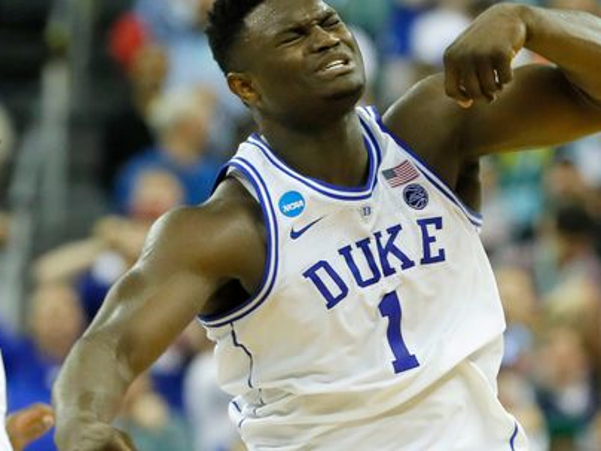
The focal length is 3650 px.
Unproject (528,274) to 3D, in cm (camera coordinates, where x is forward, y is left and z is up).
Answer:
(2031, -127, -27)

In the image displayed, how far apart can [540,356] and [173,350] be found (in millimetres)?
1892

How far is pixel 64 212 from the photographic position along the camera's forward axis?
74.7ft

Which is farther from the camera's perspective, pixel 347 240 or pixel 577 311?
pixel 577 311

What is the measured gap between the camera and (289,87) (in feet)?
28.1

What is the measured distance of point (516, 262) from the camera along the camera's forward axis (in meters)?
20.4

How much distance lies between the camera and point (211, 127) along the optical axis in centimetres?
2156

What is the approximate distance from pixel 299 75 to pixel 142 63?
14.5 meters

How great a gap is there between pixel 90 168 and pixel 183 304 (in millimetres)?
15754

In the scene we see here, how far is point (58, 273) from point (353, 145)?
37.3ft

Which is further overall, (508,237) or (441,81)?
(508,237)

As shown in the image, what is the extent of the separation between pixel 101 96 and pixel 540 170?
430 cm

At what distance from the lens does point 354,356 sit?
8.31 metres

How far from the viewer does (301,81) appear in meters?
8.52

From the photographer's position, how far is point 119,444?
669cm

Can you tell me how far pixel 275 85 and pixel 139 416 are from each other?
9.48m

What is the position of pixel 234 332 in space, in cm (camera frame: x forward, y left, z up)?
(840, 15, -25)

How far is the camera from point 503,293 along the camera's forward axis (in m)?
19.2

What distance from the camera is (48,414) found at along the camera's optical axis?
996 centimetres

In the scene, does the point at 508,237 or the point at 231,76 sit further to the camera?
the point at 508,237

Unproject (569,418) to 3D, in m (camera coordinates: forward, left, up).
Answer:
(18.29, -1.34, -0.97)
